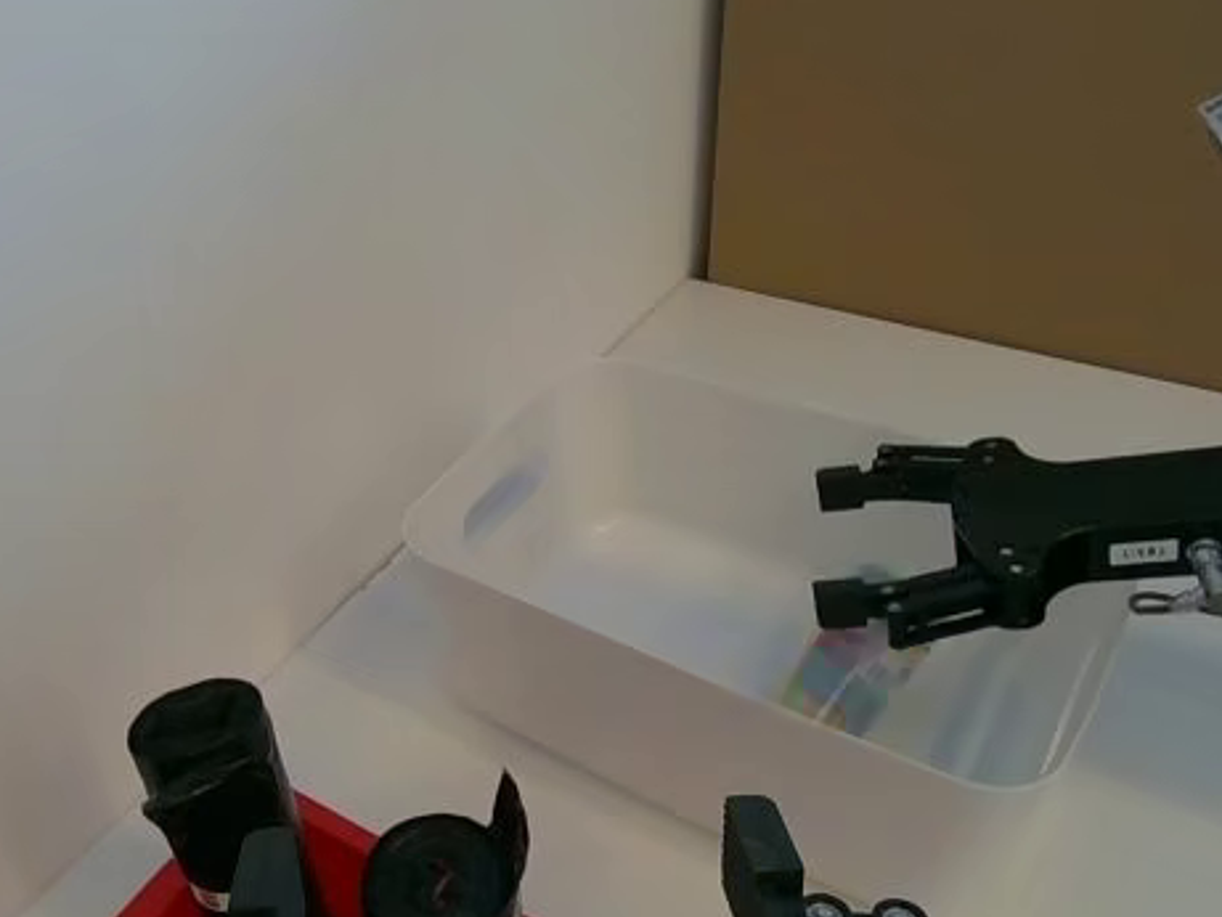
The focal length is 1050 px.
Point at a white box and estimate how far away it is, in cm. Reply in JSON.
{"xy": [618, 552], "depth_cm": 64.9}
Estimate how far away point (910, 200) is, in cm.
77.6
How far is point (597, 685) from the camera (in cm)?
46.8
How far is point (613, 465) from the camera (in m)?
0.64
